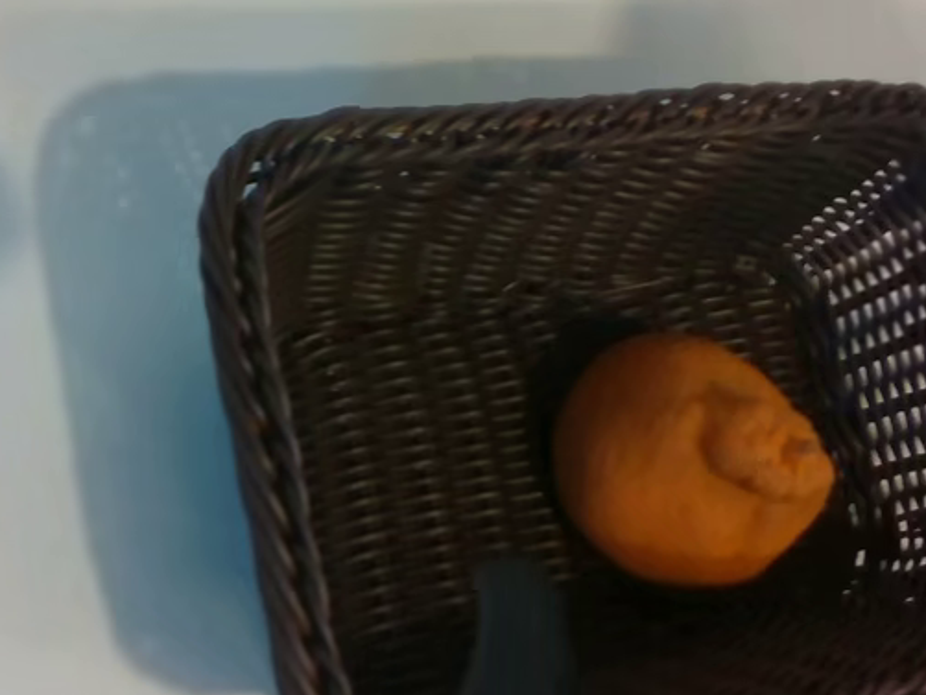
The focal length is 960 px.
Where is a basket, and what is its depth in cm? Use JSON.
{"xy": [419, 270], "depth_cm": 27.7}
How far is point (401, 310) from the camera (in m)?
0.28
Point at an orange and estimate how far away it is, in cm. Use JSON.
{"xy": [694, 472], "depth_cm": 25.6}
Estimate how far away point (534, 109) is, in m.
0.25
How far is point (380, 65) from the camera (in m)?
0.31
